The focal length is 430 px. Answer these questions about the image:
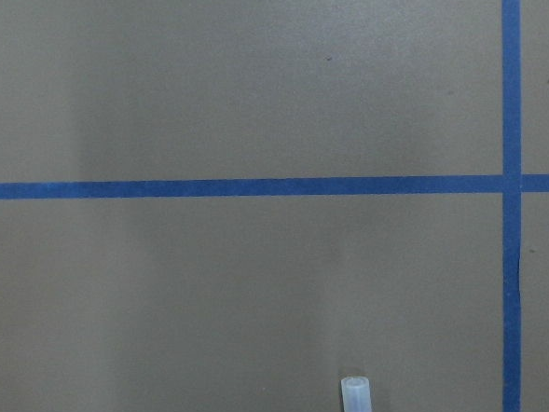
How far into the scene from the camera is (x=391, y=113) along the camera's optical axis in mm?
247

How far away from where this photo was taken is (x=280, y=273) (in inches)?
9.98

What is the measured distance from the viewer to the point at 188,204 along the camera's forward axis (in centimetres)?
25.5

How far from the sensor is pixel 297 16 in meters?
0.248

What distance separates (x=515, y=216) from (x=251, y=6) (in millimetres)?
194

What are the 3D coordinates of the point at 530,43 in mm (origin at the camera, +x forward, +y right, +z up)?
(241, 144, 92)

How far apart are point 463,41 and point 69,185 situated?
0.245m

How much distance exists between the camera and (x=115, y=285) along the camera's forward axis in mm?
259

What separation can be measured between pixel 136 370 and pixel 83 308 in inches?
1.95

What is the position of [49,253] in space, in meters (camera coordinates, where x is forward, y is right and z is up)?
(0.260, -0.136, -0.029)

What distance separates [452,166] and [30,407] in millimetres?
293

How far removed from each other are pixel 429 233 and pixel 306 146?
0.087m

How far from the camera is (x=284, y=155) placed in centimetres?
25.1

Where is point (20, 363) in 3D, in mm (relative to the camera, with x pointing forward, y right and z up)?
(264, -156, -97)

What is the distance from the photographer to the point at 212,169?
0.832 ft

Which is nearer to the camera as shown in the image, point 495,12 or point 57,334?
point 495,12

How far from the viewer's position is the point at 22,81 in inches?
10.14

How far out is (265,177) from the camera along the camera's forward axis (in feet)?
0.827

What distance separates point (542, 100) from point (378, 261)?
0.425 ft
